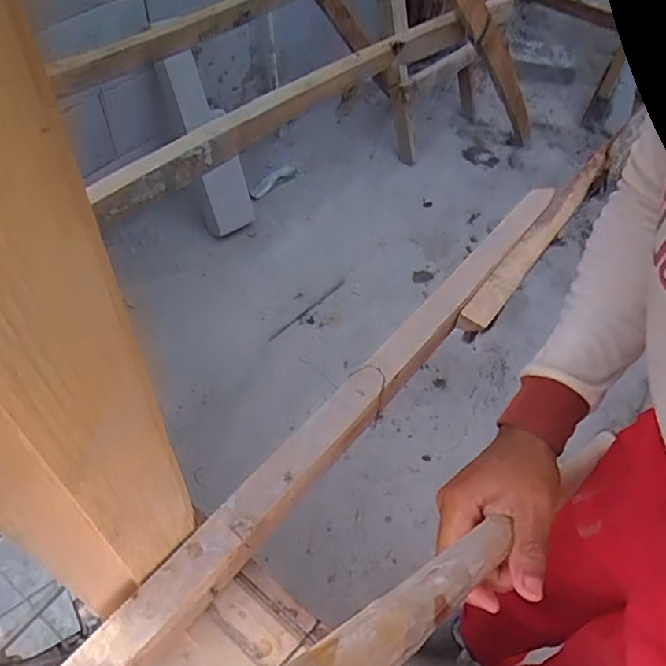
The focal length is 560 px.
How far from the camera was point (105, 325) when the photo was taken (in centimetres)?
26.0

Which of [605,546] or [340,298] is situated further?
[340,298]

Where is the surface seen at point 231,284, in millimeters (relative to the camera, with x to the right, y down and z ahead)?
(-286, -137, 1595)

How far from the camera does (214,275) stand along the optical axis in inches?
64.20

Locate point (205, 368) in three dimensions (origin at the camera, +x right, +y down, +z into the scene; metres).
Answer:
(-0.324, 0.091, 1.437)

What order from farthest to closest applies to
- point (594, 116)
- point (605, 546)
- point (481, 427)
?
point (594, 116)
point (481, 427)
point (605, 546)

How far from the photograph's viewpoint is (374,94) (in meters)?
2.088

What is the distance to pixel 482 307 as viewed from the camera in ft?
2.298

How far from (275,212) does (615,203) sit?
1.408 m

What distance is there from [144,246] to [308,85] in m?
0.835

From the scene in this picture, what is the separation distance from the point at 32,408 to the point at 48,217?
0.093 meters

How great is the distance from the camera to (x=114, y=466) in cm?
32.6

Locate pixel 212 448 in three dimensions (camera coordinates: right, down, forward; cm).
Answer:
(-29.1, 28.0, 136.7)

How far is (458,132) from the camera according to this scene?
2106mm

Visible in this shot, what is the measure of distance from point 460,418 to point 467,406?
0.039 meters

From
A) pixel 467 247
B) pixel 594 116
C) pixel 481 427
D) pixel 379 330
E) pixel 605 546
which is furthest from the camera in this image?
pixel 594 116

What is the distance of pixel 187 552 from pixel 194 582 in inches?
1.05

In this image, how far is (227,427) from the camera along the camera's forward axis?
1.407 meters

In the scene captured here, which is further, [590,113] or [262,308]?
[590,113]

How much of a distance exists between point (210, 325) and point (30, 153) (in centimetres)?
133.5

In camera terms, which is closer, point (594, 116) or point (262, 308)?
point (262, 308)

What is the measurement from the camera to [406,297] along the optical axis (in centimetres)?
168.4

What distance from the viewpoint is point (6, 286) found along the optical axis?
203 millimetres
